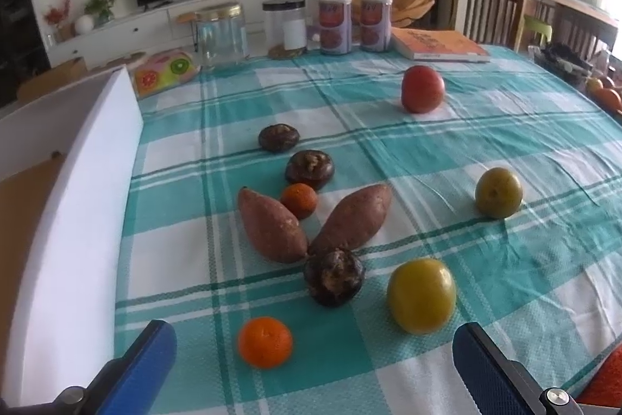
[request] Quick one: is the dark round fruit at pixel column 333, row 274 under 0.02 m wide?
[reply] No.
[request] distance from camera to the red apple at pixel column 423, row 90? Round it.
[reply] 39 cm.
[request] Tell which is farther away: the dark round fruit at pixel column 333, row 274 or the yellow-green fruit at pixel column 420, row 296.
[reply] The dark round fruit.
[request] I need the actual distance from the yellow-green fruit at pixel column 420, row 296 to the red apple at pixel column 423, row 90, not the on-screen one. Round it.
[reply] 30 cm.
